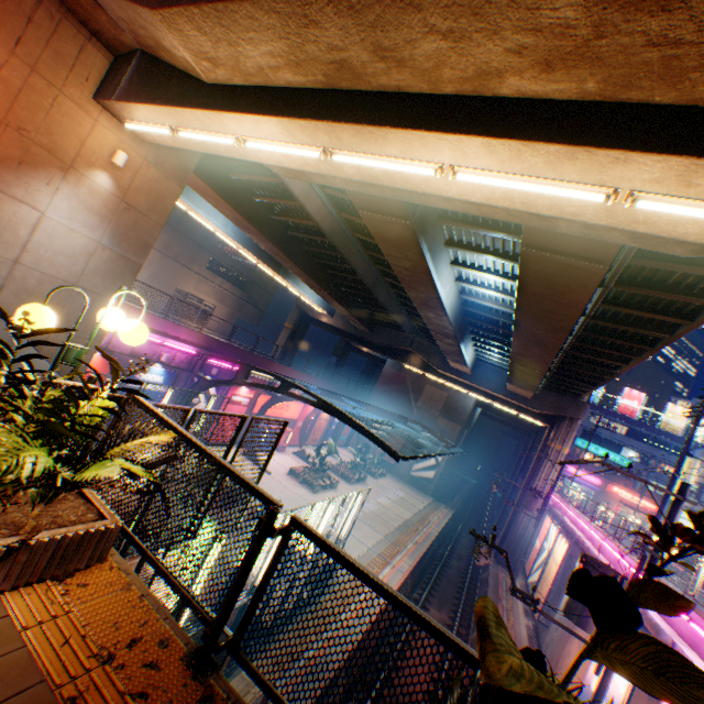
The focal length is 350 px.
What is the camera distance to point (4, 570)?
241 centimetres

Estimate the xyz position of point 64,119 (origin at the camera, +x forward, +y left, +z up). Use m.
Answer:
(9.26, 7.57, 6.12)

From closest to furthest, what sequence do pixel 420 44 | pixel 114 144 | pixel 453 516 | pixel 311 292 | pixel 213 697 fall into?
pixel 213 697, pixel 420 44, pixel 114 144, pixel 311 292, pixel 453 516

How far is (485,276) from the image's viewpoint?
50.0ft

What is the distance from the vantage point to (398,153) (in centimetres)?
591

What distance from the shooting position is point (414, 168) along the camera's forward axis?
19.5 ft

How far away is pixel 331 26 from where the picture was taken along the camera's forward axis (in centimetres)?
499

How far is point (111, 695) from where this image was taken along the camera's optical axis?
2223 mm

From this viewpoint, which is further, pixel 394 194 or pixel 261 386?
pixel 261 386

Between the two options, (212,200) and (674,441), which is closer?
(212,200)

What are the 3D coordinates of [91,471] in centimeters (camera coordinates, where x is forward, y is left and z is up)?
(278, 206, -94)

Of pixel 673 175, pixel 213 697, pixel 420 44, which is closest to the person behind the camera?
pixel 213 697

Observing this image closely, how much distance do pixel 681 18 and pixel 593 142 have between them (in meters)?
1.13

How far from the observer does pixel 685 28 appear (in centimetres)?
332

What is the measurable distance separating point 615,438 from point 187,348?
205 ft

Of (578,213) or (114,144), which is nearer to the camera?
(578,213)

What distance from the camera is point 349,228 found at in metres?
17.8

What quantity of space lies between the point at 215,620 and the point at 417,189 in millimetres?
6865

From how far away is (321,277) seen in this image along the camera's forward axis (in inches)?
1069

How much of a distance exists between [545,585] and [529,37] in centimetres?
2446

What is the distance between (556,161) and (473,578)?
101 feet

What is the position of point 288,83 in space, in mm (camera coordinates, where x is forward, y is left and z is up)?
(6453, 1160, 4931)

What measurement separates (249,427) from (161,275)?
128ft
